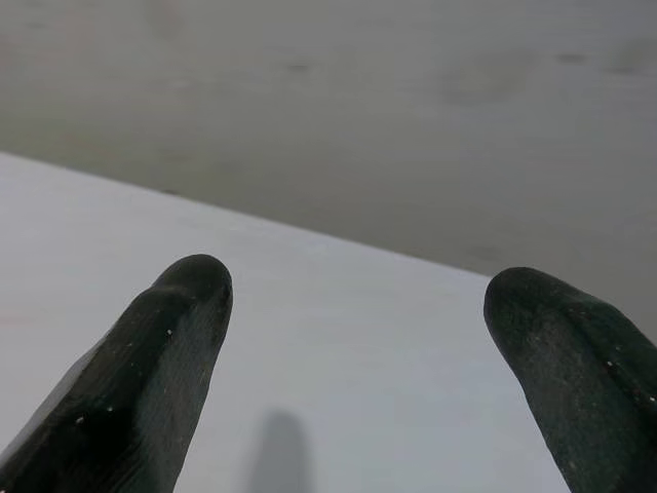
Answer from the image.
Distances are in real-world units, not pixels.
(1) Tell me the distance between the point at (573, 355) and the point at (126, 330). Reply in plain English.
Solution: I'd say 7.3 centimeters.
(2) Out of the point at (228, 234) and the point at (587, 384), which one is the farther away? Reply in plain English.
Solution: The point at (228, 234) is the more distant one.
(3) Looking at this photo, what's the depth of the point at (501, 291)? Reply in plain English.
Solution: 9.4 centimeters.
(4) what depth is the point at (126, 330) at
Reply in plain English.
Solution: 6.5 centimeters.
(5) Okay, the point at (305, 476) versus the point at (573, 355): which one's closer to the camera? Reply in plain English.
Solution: The point at (573, 355) is nearer the lens.
